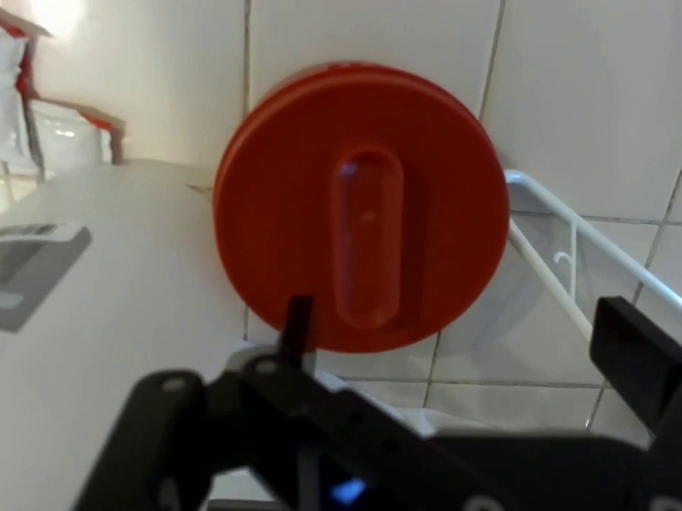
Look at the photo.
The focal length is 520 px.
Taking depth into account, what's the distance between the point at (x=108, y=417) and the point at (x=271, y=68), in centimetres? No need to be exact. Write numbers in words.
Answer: Seventeen centimetres.
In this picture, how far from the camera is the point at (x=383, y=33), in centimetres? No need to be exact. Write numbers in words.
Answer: Twenty-three centimetres.
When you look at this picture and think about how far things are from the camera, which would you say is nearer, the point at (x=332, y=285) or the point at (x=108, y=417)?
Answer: The point at (x=108, y=417).
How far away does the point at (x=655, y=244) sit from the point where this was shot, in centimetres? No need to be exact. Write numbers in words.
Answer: Twenty-eight centimetres.
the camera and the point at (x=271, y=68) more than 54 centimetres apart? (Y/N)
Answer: N.
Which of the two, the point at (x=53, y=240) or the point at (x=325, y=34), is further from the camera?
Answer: The point at (x=325, y=34).
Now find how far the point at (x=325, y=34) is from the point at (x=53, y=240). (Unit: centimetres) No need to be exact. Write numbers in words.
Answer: Fourteen centimetres.
